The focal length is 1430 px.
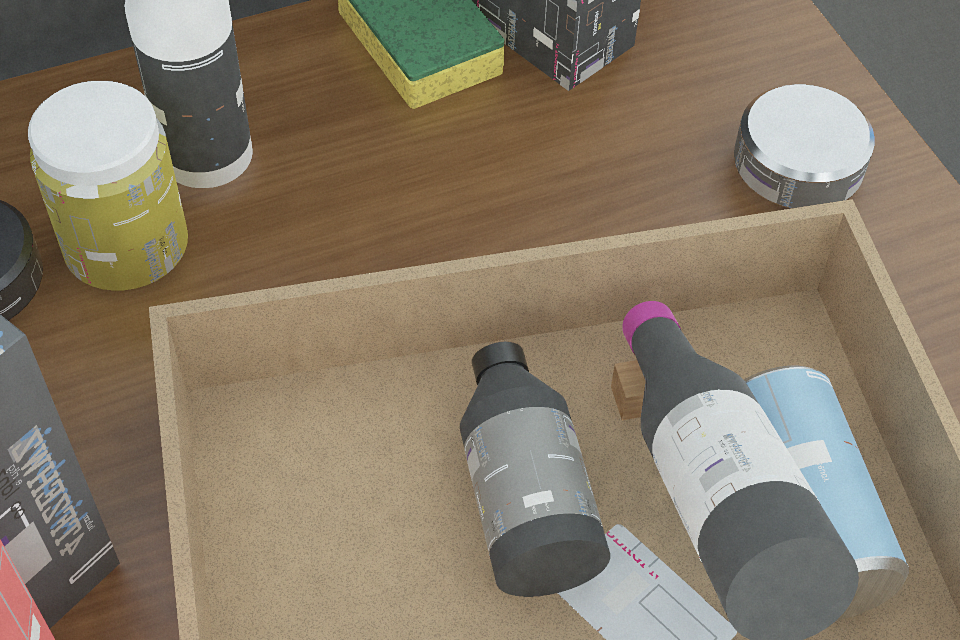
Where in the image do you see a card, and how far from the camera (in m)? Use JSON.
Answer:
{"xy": [644, 598], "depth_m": 0.748}

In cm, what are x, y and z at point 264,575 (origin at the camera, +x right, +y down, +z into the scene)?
(-11.4, 13.5, 75.2)

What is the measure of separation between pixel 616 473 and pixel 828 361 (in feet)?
0.494

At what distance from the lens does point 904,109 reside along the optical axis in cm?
207.9

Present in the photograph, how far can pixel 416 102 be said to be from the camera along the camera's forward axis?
0.951 metres

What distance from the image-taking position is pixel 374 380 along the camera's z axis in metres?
0.825

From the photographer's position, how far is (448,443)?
0.802 meters

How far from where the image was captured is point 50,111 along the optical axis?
799 mm

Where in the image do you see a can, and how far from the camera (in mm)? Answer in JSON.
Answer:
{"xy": [803, 146], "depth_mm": 897}

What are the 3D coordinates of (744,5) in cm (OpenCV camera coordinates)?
(19.0, -22.6, 102.4)

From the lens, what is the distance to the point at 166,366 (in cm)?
74.2

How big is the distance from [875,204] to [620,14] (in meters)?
0.210

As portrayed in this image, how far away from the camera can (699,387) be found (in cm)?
70.3

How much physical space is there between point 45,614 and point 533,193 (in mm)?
394

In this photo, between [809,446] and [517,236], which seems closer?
[809,446]

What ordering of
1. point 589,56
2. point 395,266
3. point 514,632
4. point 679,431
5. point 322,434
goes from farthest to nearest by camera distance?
1. point 589,56
2. point 395,266
3. point 322,434
4. point 514,632
5. point 679,431

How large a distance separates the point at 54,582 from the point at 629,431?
0.320 meters

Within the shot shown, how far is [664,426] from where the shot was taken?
0.699 meters

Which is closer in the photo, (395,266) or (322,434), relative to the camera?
(322,434)
